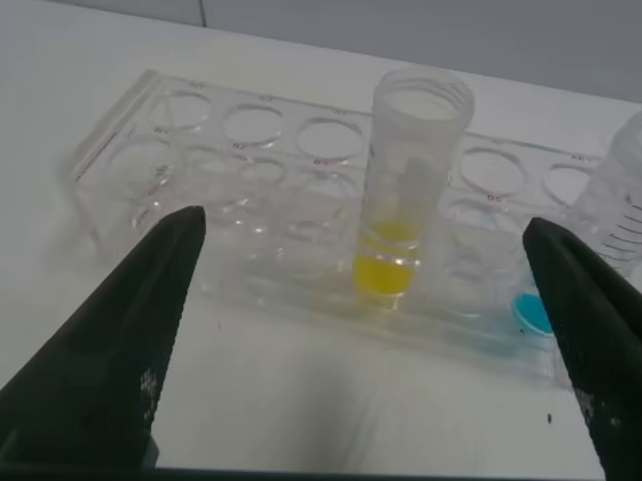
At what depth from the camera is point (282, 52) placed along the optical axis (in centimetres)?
37.1

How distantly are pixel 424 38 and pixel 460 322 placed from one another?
23.8 cm

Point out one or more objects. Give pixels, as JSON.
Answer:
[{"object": "clear rack", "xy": [211, 159]}]

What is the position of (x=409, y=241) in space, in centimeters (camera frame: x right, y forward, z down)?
(3.6, 17.4, 0.0)

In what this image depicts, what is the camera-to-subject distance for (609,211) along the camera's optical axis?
0.14m

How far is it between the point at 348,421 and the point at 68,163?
0.771ft

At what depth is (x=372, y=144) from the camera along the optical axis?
0.487 feet

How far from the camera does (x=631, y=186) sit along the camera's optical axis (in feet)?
0.44

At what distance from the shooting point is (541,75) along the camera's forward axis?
1.129 feet

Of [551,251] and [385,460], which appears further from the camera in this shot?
[385,460]

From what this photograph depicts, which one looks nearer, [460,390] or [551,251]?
[551,251]

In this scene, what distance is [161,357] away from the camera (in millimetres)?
90

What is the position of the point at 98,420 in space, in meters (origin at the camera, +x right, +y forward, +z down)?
(-0.034, 0.067, 0.028)

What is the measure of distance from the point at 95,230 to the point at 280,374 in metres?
0.14

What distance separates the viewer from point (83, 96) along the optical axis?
32.3 centimetres

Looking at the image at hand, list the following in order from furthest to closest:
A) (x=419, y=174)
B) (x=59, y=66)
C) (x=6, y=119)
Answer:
(x=59, y=66) → (x=6, y=119) → (x=419, y=174)

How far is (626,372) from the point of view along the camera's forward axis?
0.08 meters
